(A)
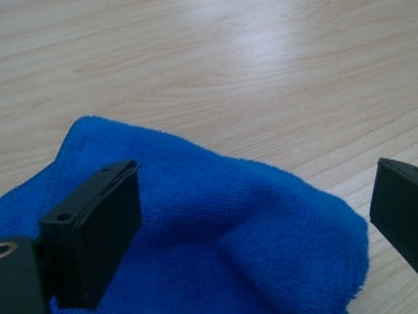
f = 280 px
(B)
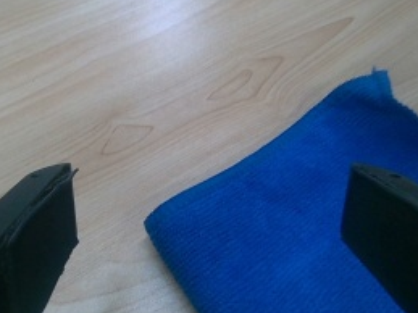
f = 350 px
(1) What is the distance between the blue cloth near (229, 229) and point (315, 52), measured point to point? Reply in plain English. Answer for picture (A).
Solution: The direct distance between the blue cloth near (229, 229) and point (315, 52) works out to 178mm.
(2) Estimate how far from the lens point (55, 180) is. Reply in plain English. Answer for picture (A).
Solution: Looking through the camera, point (55, 180) is about 161mm away.
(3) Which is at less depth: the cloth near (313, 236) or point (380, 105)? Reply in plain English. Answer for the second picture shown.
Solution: Looking at the cloth near (313, 236) and point (380, 105), what sits nearer the lens is the cloth near (313, 236).
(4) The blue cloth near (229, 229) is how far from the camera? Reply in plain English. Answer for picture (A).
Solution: The blue cloth near (229, 229) sits 138mm from the camera.
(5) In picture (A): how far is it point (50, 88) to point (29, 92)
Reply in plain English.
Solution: Point (50, 88) and point (29, 92) sit about 15mm from each other.
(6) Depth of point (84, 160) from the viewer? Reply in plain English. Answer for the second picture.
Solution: The range from the camera to point (84, 160) is 173mm.
